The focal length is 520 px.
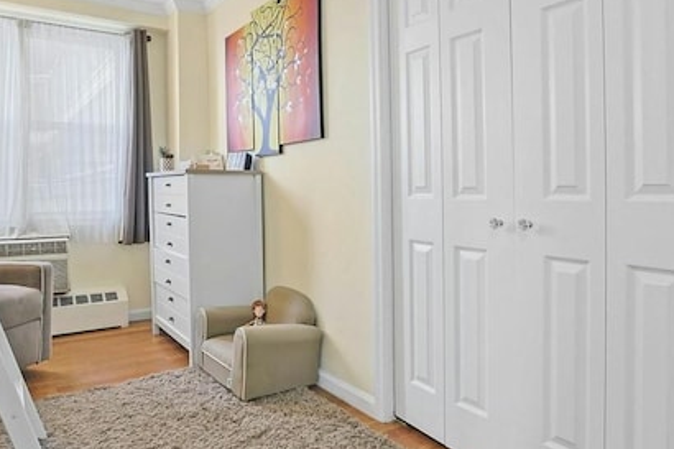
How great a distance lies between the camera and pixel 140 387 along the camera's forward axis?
266 cm

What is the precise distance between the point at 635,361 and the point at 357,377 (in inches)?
50.1

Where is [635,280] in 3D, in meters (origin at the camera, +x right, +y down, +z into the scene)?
(0.83, 0.15, 1.52)

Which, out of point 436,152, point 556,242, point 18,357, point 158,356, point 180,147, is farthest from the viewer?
point 180,147

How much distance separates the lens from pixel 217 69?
12.4 feet

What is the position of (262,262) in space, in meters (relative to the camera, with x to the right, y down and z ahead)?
(-0.47, 0.23, 3.23)

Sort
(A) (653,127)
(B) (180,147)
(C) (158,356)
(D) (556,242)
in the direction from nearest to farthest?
(A) (653,127), (D) (556,242), (C) (158,356), (B) (180,147)

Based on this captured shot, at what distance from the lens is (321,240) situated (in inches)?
108

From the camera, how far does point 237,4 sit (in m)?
3.48

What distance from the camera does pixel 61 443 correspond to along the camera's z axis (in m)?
2.06

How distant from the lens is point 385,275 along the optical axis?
2.35 meters

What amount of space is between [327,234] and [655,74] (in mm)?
1606

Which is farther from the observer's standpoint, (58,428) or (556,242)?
(58,428)

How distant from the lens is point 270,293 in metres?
3.07

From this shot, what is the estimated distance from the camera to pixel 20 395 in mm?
1829

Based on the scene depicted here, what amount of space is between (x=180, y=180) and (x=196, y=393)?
1.24 metres

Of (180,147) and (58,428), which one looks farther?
(180,147)

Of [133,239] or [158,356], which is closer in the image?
[158,356]

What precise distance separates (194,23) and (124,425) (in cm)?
294

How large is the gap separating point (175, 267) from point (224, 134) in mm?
1069

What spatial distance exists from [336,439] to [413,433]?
0.35 meters

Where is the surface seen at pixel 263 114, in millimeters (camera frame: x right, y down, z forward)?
(-455, -678, 3151)

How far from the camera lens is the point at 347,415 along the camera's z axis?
2.38 meters
